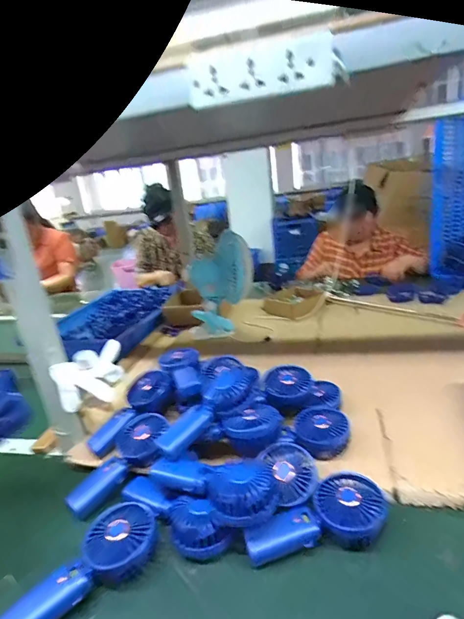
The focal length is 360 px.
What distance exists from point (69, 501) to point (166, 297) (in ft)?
2.983

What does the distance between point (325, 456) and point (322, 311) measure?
67.4 centimetres

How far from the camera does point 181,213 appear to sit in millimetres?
1328

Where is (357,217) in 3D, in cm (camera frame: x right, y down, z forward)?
(57.0, -41.9, 162.1)

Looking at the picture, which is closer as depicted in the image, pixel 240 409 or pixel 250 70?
pixel 250 70

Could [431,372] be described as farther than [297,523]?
Yes

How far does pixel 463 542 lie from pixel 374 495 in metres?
0.107

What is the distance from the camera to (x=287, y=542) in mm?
439

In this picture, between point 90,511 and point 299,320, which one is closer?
point 90,511

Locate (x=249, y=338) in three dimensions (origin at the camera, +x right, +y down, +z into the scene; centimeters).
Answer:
(5.5, 9.0, 109.8)

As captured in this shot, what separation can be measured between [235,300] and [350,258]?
3.116 feet

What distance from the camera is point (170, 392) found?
0.689m

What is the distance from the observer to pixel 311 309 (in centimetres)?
118.1

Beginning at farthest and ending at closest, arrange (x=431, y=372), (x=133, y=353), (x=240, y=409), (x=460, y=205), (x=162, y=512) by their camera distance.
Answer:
(x=460, y=205), (x=133, y=353), (x=431, y=372), (x=240, y=409), (x=162, y=512)

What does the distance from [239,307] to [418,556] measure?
0.830 metres

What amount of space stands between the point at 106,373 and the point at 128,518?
0.845ft

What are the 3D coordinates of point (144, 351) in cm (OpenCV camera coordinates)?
(-26.6, 12.7, 107.6)

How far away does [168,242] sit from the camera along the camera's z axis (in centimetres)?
191.5

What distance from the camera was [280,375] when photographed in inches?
25.30

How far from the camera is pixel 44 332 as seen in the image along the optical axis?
607mm

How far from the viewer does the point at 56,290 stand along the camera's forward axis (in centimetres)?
203.0

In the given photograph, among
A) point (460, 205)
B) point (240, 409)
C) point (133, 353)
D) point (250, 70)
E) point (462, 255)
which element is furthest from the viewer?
point (460, 205)

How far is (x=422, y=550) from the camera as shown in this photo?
0.429m
